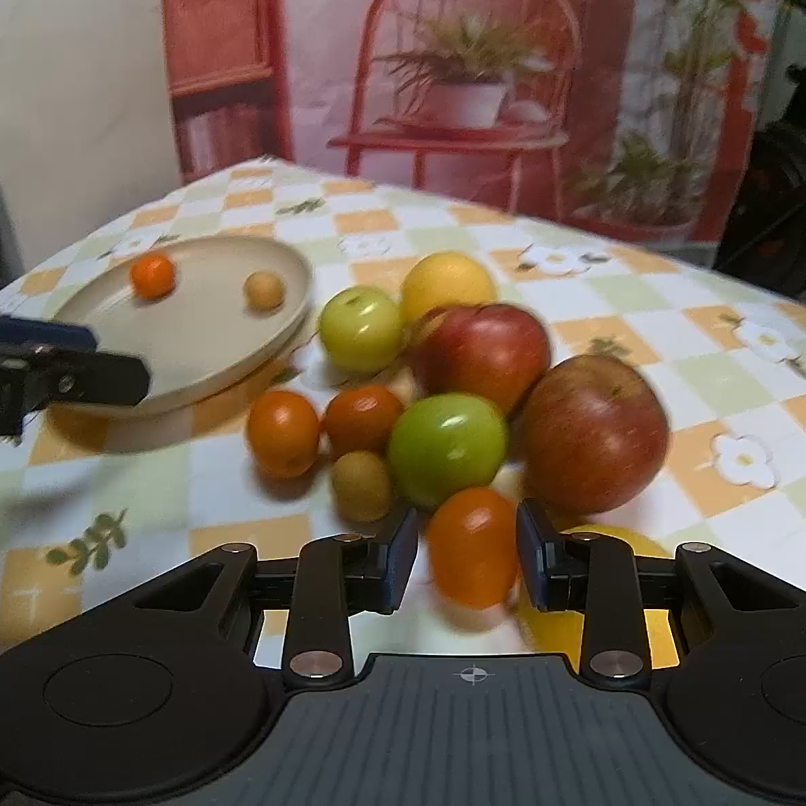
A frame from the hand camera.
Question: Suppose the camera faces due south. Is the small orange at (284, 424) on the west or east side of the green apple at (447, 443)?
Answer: East.

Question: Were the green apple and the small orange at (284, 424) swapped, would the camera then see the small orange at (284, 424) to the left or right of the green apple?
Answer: Right.

